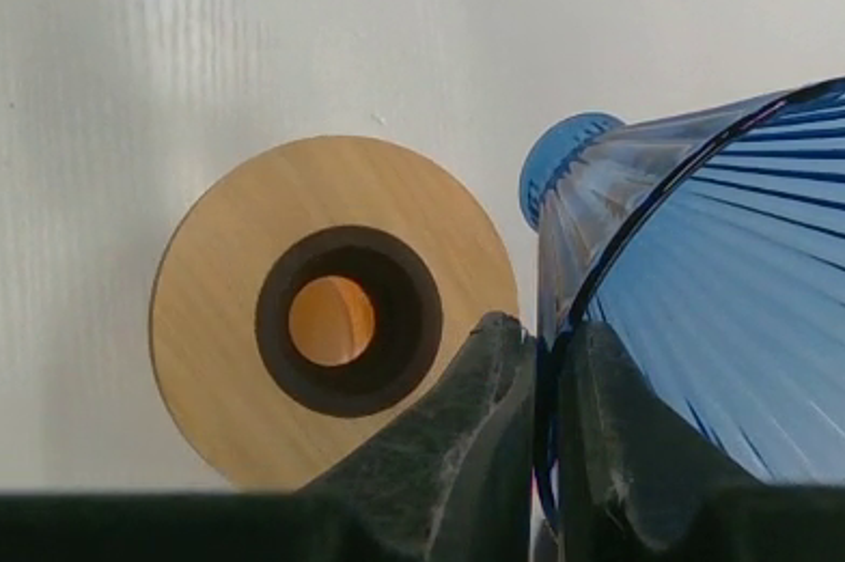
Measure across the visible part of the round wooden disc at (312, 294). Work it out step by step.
Real size ~ 11.4 cm
Opposite edges: (170, 412), (452, 178)
Size in the image = sqrt((452 - 170)**2 + (412 - 178)**2) = 366 px
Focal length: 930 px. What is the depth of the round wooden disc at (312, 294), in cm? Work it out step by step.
Distance from the camera = focal length * real size / size in the image = 930 * 11.4 / 366 = 29.0 cm
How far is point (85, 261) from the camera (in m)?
0.387
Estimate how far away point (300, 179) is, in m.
0.292
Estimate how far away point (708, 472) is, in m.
0.086
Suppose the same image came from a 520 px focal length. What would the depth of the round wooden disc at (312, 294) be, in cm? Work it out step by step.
Distance from the camera = focal length * real size / size in the image = 520 * 11.4 / 366 = 16.2 cm
